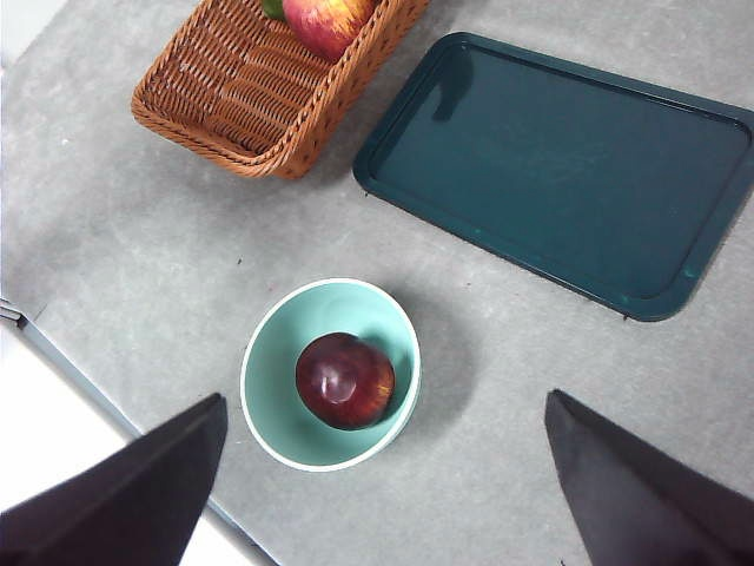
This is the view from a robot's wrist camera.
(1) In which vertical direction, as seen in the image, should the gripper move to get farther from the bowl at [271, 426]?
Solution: Up
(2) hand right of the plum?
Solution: Yes
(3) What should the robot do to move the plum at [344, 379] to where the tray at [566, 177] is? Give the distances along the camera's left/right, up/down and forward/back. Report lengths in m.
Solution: Right 0.155 metres, up 0.135 metres, forward 0.057 metres
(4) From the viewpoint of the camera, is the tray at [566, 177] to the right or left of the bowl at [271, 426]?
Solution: Right
